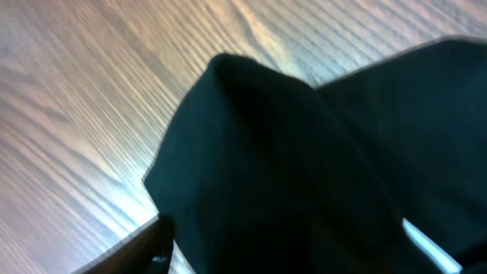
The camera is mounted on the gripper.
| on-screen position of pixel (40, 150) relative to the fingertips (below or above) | above |
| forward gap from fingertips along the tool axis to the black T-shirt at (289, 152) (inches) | 3.0 |
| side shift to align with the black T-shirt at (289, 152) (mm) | right: 32 |
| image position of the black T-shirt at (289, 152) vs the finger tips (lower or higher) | higher |
